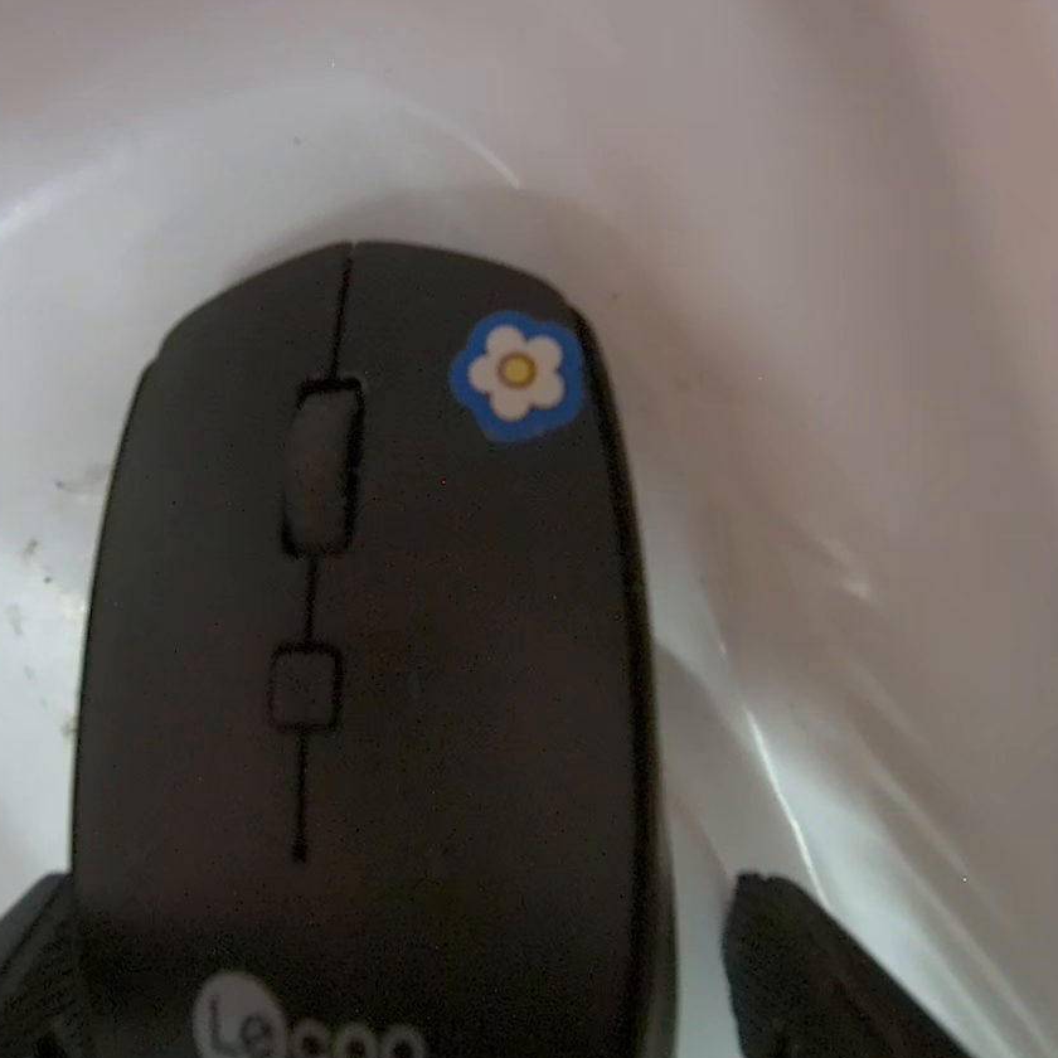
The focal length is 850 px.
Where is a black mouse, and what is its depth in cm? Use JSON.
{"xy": [485, 1051], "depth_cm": 6.7}
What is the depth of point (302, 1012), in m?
0.069
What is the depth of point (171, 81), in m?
0.096
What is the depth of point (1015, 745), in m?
0.114
